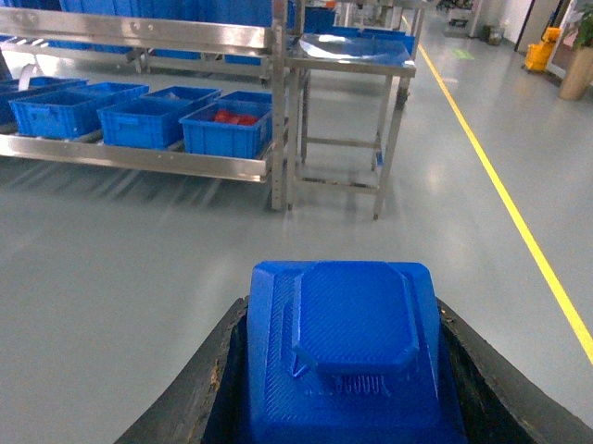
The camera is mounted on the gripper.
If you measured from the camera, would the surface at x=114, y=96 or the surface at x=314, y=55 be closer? The surface at x=314, y=55
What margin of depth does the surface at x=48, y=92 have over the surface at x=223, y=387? 1952 mm
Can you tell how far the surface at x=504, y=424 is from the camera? 65 mm
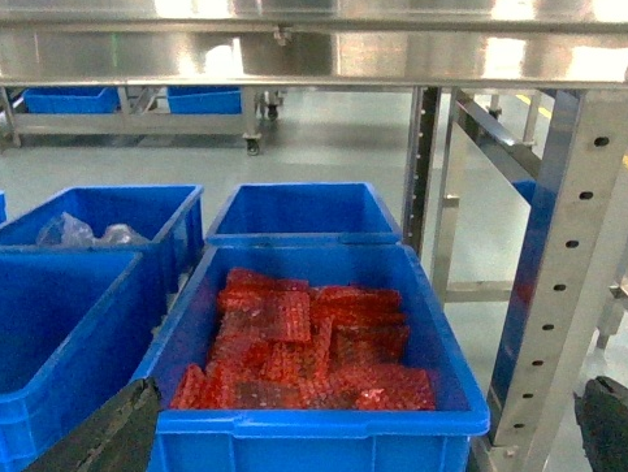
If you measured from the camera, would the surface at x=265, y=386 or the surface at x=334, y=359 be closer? The surface at x=265, y=386
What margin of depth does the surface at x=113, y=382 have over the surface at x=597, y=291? 160 mm
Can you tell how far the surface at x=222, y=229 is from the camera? 1017 mm
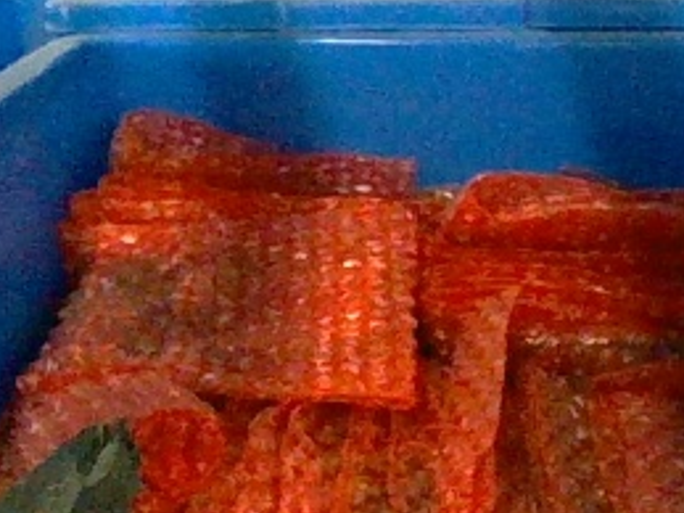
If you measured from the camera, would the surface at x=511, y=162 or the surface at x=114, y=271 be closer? The surface at x=114, y=271
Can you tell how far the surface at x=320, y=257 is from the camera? 421 mm
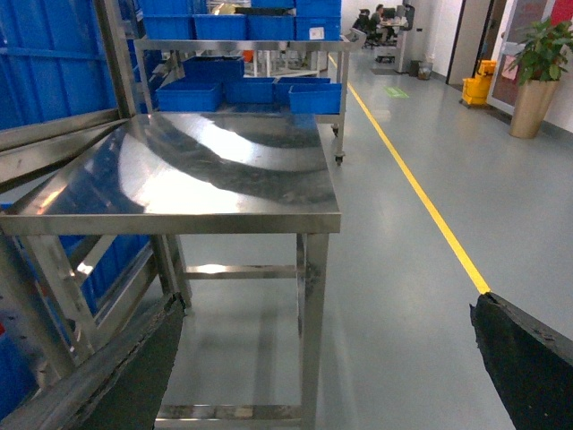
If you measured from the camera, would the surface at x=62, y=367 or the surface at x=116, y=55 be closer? The surface at x=62, y=367
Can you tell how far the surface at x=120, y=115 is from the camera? 1067 mm
